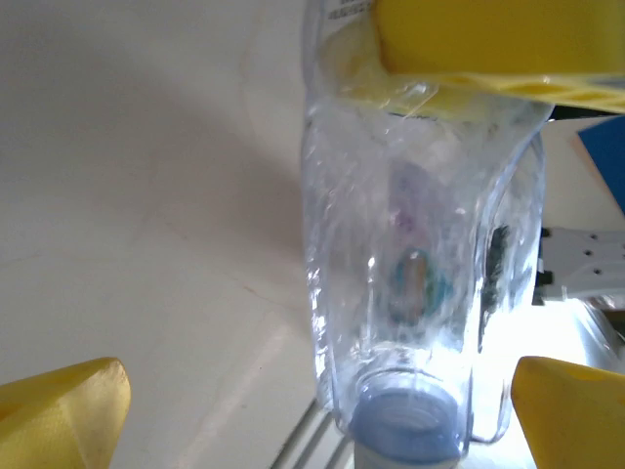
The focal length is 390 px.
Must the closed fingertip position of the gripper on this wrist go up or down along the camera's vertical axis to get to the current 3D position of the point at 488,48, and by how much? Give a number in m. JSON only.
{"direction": "up", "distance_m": 0.066}

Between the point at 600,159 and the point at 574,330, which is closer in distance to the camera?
the point at 600,159

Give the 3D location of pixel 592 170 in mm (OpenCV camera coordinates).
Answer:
(439, -100, 598)

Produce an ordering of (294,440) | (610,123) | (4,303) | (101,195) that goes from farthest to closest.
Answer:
(610,123)
(294,440)
(101,195)
(4,303)

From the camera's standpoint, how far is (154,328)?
0.302 metres

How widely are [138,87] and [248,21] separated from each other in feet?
0.531

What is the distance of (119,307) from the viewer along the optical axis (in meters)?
0.291

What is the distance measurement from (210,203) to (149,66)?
137mm

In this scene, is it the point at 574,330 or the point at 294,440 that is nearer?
the point at 294,440

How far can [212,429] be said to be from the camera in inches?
12.16

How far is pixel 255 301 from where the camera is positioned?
355mm

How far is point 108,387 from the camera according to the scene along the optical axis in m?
0.087

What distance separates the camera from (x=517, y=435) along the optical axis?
1.669 ft

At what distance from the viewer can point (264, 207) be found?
1.257 ft

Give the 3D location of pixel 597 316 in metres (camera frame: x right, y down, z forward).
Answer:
(0.559, 0.161, 0.748)

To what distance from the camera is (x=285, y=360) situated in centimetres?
35.9

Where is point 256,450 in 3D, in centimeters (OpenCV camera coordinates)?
(-4.8, 18.5, 32.5)

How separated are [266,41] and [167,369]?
14.07 inches

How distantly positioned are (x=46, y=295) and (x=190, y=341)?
109 mm

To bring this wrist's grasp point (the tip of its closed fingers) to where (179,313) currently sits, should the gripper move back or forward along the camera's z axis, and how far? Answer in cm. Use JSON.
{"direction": "forward", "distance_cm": 22.1}

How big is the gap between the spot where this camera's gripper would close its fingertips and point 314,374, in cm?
29.7

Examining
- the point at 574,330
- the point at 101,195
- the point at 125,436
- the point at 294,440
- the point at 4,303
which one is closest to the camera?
the point at 4,303

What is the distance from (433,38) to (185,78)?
1.151 ft

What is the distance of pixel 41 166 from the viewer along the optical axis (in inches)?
11.12

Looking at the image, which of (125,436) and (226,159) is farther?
(226,159)

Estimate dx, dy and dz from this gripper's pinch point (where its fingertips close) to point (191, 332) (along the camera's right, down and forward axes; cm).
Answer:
(-10.2, 4.7, 22.3)

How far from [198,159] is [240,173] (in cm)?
4.2
